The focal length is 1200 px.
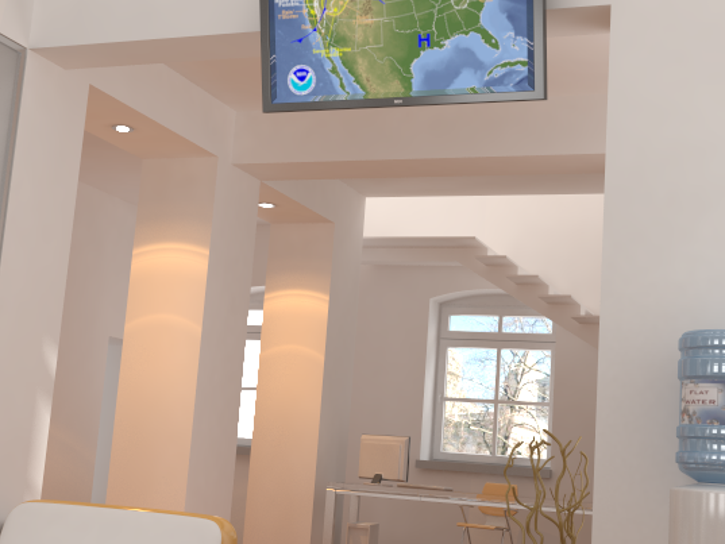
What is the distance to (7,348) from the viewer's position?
6.36m

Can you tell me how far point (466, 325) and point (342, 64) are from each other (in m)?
8.81

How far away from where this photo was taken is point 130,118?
7.71 meters

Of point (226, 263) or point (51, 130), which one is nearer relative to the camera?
point (51, 130)

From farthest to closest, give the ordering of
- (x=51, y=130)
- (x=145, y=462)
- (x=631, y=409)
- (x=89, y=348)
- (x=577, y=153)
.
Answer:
(x=89, y=348), (x=145, y=462), (x=577, y=153), (x=51, y=130), (x=631, y=409)

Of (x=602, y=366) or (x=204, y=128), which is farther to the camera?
(x=204, y=128)

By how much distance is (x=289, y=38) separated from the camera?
573 centimetres

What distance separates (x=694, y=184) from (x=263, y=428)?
6.12 metres

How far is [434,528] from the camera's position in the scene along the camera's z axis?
11764 millimetres

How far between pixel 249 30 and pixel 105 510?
2.61 metres

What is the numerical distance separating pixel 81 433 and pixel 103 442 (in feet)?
4.27

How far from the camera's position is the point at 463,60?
5435 millimetres

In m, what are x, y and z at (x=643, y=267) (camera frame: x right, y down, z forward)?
(1.18, -0.02, 5.09)

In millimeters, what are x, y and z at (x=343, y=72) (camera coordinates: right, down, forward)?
(-90, -946, 5648)

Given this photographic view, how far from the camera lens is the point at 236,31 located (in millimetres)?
6021

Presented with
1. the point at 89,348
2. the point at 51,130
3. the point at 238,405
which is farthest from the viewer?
the point at 89,348

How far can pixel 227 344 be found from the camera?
8.71 metres

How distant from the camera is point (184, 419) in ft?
27.2

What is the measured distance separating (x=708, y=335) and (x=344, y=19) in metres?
2.27

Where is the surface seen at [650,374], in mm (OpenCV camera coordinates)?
(1190, 424, 5003)

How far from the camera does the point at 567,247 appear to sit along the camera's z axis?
1178 centimetres

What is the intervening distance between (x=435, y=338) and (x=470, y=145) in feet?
14.9

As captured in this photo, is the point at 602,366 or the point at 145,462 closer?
the point at 602,366
